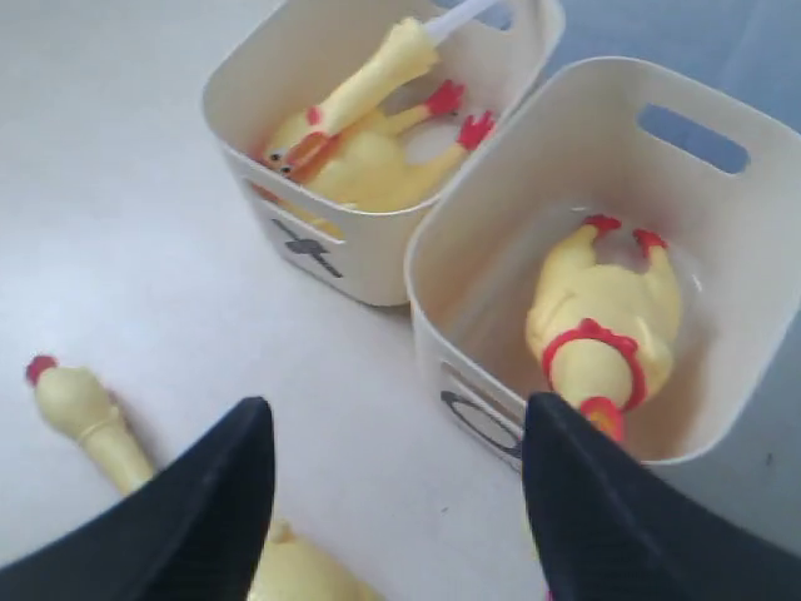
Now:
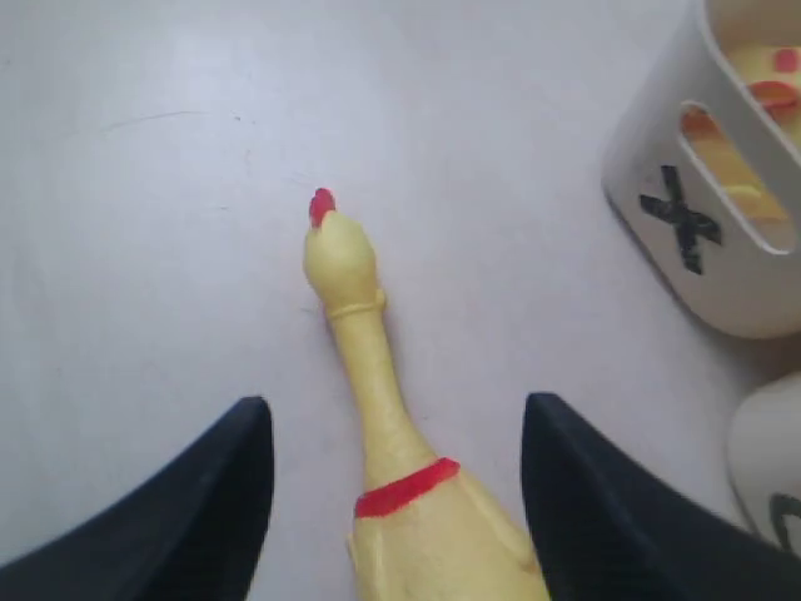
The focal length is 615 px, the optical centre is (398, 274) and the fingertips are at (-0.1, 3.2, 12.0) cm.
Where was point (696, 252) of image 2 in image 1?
[328, 264]
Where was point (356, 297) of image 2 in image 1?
[88, 421]
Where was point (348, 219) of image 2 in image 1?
[63, 368]
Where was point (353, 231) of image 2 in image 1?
[66, 374]
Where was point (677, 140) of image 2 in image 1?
[263, 203]
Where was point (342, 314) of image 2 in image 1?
[85, 437]
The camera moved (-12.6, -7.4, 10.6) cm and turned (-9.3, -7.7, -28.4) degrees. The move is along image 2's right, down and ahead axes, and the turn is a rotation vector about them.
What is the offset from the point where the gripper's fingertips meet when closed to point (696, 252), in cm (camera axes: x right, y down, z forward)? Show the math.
Match in image 1: (328, 264)
Lens distortion: small
Without the rotation = (328, 264) rotated by (9.3, 7.7, 28.4) degrees = (445, 155)
Shift in x = 445 − 696 = -251 px
Pixels from centre = 445 − 398 = 47 px
Depth = (focal length × move right − pixels from centre × move ahead) / shift = (615 × (-12.6) − 47 × 10.6) / (-251) = (-7749 − 498.2) / (-251) = -8247.2 / (-251) = 32.9 cm
Right of the camera = (x − centre x) × depth / focal length = (696 − 398) × 32.9 / 615 = 15.9 cm
Down from the camera = (y − centre y) × depth / focal length = (252 − 274) × 32.9 / 615 = -1.2 cm
Offset = (right, down, depth) − fingertips = (15.9, -1.2, 32.9) − (-0.1, 3.2, 12.0) = (16.0, -4.4, 20.9) cm
Between the fingers? no
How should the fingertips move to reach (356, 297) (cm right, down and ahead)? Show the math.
Match in image 1: (88, 421)
Lens distortion: small
Without the rotation = (88, 421) rotated by (9.3, 7.7, 28.4) degrees = (178, 183)
Shift in x = 178 − 356 = -178 px
Pixels from centre = 178 − 398 = -220 px
Depth = (focal length × move right − pixels from centre × move ahead) / shift = (615 × (-12.6) − (-220) × 10.6) / (-178) = (-7749 − (-2332)) / (-178) = -5417 / (-178) = 30.4 cm
Right of the camera = (x − centre x) × depth / focal length = (356 − 398) × 30.4 / 615 = -2.1 cm
Down from the camera = (y − centre y) × depth / focal length = (297 − 274) × 30.4 / 615 = 1.1 cm
Offset = (right, down, depth) − fingertips = (-2.1, 1.1, 30.4) − (-0.1, 3.2, 12.0) = (-2.0, -2.1, 18.4) cm
Between the fingers? no
